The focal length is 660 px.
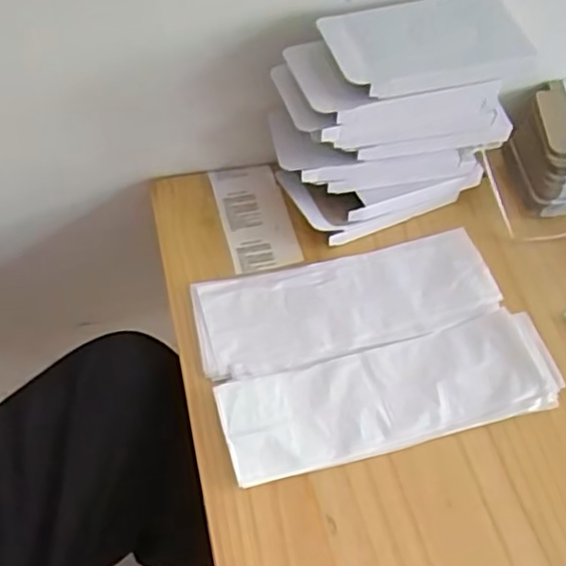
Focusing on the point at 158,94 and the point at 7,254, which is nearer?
the point at 158,94

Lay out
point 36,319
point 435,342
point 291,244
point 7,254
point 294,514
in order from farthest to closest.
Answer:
1. point 36,319
2. point 7,254
3. point 291,244
4. point 435,342
5. point 294,514

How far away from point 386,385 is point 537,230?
0.705 ft

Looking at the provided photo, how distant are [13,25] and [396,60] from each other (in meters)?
0.269

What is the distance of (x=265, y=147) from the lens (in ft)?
1.976

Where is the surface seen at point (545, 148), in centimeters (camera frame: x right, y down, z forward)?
(23.1, -11.8, 56.9)

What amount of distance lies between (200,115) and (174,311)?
6.51 inches

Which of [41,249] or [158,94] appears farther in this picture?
[41,249]

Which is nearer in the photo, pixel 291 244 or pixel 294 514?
pixel 294 514

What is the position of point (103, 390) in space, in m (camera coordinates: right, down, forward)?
(-0.137, 0.083, 0.509)

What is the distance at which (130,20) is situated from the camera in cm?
50.2

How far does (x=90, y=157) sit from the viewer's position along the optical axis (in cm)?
58.6

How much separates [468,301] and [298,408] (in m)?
0.170

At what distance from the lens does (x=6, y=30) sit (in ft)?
1.572

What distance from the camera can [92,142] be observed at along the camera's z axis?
0.573m

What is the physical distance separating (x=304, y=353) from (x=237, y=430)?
0.083m

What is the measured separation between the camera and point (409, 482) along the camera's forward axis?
1.496ft

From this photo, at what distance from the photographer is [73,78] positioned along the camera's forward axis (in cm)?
52.2

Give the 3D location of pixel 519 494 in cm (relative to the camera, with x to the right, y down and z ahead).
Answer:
(16.8, 15.1, 45.1)

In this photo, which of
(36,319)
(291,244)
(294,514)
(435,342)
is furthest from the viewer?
(36,319)

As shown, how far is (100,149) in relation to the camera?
0.579 metres

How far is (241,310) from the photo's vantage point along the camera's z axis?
534 mm

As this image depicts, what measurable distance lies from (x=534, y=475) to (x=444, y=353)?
0.367ft
